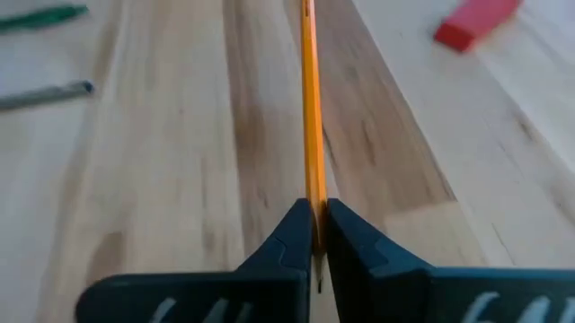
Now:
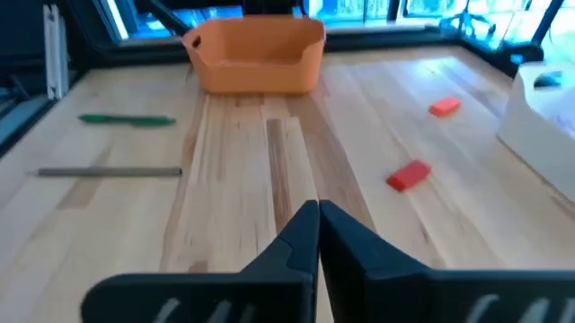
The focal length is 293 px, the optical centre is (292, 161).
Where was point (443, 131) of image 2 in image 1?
out of view
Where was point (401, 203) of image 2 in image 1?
[467, 71]
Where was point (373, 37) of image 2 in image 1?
out of view
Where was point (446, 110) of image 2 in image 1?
out of view
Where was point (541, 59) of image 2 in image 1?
out of view
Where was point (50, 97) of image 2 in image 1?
out of view
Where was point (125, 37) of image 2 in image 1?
out of view
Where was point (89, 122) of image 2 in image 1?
out of view
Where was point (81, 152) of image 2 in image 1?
out of view
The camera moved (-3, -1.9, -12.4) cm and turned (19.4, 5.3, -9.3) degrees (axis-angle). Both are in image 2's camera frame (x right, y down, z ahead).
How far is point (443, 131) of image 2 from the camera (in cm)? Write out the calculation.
Same point in image 1: out of view, so can't triangulate
Estimated depth ≈ 37.0 cm
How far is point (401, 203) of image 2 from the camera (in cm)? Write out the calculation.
Same point in image 1: (467, 71)
Lens distortion: small
With the camera's turn undone = (467, 71) rotated by (-19.4, -5.3, 9.3) degrees = (431, 199)
Parallax in x = 431 − 401 = 30 px
Pixels from centre = 431 − 292 = 139 px
Depth = (focal length × move right − pixels from centre × move ahead) ÷ parallax = (293 × (-3) − 139 × (-12.4)) ÷ 30 = (-879 − (-1723.6)) ÷ 30 = 844.6 ÷ 30 = 28.2 cm
